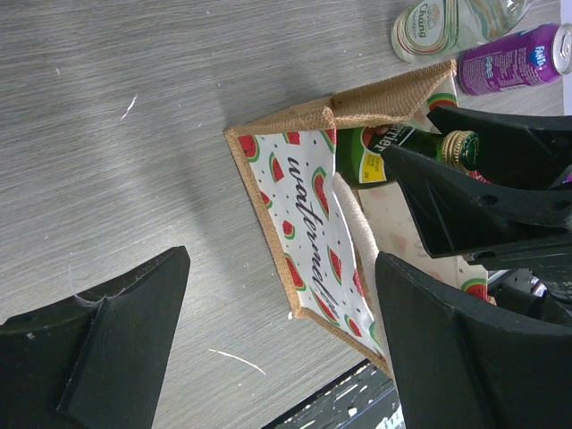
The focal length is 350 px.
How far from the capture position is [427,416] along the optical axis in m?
0.095

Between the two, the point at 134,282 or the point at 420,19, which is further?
the point at 420,19

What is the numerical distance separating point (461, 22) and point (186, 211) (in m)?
0.316

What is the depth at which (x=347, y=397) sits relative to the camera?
0.458 metres

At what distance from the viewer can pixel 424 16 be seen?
35.6 centimetres

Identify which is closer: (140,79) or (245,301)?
(140,79)

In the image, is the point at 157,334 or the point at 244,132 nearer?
the point at 157,334

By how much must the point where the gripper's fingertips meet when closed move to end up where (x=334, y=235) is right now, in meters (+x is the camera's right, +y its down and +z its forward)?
(0.037, -0.003, 0.099)

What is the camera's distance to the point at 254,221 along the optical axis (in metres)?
0.364

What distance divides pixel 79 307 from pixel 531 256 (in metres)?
0.191

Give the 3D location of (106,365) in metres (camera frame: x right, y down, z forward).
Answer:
(-0.043, 0.036, 0.082)

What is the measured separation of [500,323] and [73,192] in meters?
0.310

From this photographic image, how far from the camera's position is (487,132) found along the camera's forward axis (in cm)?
22.9

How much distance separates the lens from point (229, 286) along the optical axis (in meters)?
0.361

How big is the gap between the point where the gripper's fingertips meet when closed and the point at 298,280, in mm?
226

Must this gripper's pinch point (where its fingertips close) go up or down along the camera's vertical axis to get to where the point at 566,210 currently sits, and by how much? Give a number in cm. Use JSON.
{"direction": "up", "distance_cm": 1.9}

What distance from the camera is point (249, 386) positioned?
389mm

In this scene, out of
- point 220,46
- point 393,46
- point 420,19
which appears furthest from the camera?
point 393,46

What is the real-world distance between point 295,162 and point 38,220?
211 mm

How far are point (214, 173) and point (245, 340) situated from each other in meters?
0.182

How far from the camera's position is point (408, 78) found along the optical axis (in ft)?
0.905

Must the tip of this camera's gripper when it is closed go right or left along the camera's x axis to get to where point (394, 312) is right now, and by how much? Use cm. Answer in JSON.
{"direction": "right", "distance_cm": 4.0}

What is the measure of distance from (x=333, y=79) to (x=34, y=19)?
0.271m

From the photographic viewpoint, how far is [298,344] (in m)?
0.411

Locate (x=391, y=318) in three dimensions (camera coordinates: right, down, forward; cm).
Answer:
(3.8, 3.7, 12.6)

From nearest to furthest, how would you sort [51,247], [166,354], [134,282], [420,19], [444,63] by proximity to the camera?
[134,282], [166,354], [444,63], [51,247], [420,19]

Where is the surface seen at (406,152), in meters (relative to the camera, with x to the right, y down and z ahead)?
(0.076, -0.040, 0.220)
